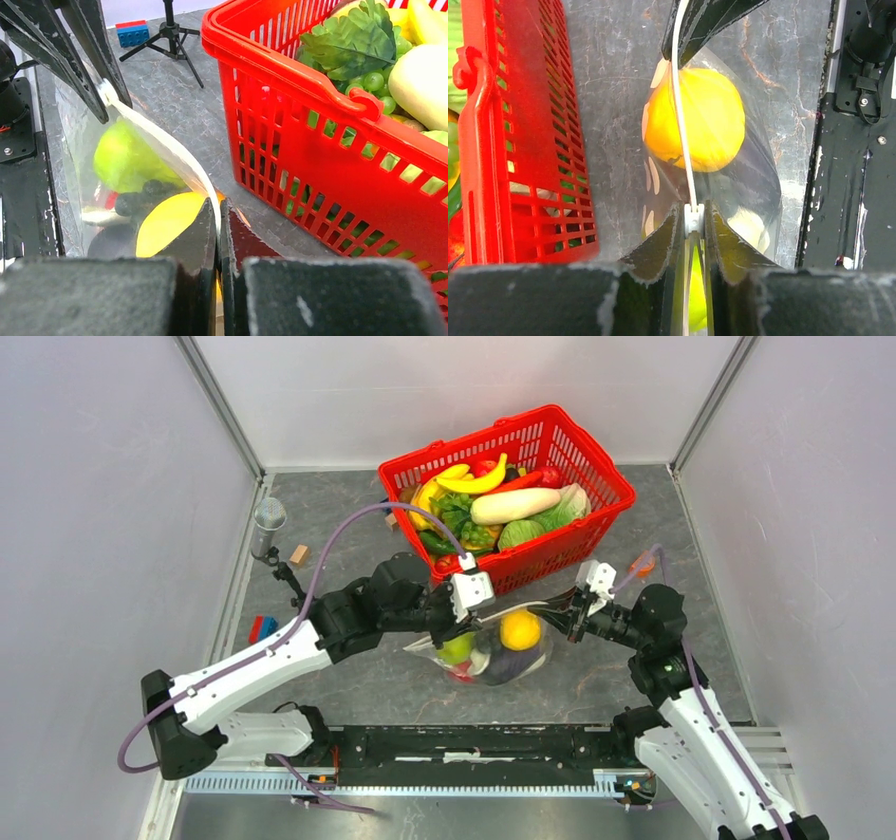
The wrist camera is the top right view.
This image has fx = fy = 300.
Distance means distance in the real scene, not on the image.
Q1. what is distance between the spot at (x=550, y=213) and the spot at (x=706, y=23)
A1. 20.3 centimetres

Q2. Next: the spot at (x=706, y=23) or the spot at (x=550, y=213), which is closer to the camera?
A2. the spot at (x=706, y=23)

Q3. The spot at (x=452, y=255) — depth?
A3. 24.0 centimetres

Q4. For my depth test, please say which of the spot at (x=858, y=84) and the spot at (x=456, y=173) is the farther object.
A4. the spot at (x=858, y=84)

Q5. Depth check: which is nearer the camera, the spot at (x=559, y=124) or the spot at (x=511, y=123)?
A5. the spot at (x=511, y=123)

